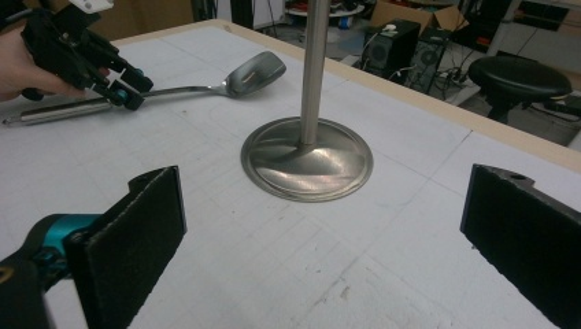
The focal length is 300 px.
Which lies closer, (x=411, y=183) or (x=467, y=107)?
(x=411, y=183)

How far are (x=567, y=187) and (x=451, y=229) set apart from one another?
6.10 inches

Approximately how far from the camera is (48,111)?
14.71 inches

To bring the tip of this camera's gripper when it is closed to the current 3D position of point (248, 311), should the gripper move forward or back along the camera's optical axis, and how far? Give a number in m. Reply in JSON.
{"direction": "forward", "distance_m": 0.093}

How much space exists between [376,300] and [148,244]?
0.19m

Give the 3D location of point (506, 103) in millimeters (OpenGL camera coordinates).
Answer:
(744, 208, -1018)

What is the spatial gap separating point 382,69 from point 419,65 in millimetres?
204

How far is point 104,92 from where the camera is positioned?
365mm

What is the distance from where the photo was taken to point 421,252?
244 millimetres

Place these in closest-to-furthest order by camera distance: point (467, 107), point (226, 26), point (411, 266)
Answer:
point (411, 266)
point (226, 26)
point (467, 107)

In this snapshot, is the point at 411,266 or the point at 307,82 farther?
the point at 307,82

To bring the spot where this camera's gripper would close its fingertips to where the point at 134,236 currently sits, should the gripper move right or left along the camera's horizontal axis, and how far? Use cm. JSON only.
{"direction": "left", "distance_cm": 4.4}

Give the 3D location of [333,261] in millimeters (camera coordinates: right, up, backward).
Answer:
(34, -77, -237)

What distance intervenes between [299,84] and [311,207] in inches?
10.11

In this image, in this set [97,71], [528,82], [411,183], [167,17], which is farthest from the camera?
[167,17]

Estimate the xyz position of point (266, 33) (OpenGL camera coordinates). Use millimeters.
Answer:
(-205, 1118, -2549)

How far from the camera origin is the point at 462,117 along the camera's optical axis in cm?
41.6

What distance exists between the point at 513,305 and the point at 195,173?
0.958ft

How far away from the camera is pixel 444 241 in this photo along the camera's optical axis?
0.25 meters

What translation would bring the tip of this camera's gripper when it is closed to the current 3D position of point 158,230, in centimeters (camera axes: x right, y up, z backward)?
(-4.2, -1.0, 3.8)

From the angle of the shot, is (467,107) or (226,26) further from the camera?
(467,107)

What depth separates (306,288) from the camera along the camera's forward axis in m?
0.22

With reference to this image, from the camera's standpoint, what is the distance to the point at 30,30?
0.32m

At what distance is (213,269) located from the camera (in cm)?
22.9

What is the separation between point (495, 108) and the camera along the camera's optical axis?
1.07 meters

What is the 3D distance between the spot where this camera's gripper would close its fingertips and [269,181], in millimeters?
188

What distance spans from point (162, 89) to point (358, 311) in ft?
1.22
